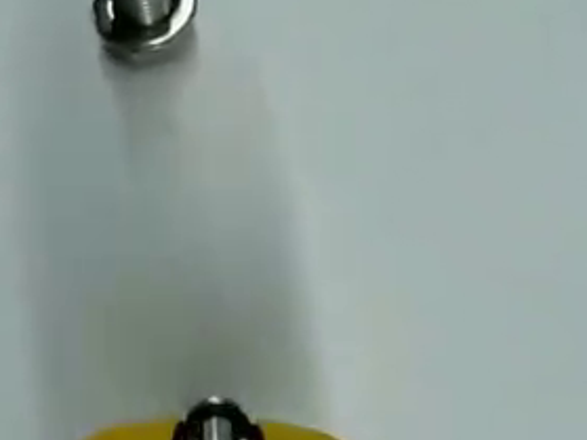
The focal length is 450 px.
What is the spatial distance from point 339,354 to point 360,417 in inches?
0.90

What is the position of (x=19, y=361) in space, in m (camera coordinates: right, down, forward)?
(-0.086, 0.046, 0.119)

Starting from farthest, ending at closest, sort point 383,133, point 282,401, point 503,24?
point 503,24 → point 383,133 → point 282,401

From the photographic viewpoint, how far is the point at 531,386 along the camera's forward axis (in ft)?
0.484

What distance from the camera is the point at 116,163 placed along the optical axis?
0.448ft

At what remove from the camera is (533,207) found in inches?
6.34

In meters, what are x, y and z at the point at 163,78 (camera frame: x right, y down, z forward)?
(-0.044, -0.050, 0.145)

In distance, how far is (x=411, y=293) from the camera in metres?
0.145

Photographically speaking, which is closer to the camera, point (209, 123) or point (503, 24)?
point (209, 123)

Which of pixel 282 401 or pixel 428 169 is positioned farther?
pixel 428 169

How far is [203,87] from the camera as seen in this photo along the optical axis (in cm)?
14.7

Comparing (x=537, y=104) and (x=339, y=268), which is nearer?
(x=339, y=268)

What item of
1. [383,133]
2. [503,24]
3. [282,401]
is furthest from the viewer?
[503,24]

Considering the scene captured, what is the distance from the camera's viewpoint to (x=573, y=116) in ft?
0.576

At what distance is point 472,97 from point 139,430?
0.533 feet

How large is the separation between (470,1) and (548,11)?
55 millimetres

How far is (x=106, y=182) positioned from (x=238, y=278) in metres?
0.053

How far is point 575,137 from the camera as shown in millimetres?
173

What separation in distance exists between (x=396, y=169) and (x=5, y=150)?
0.450 feet

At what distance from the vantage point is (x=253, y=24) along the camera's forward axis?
15.5cm

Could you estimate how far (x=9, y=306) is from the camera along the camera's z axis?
122 millimetres

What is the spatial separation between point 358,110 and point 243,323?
0.271ft

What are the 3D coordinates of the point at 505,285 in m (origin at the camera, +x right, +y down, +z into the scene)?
(0.080, 0.023, 0.152)
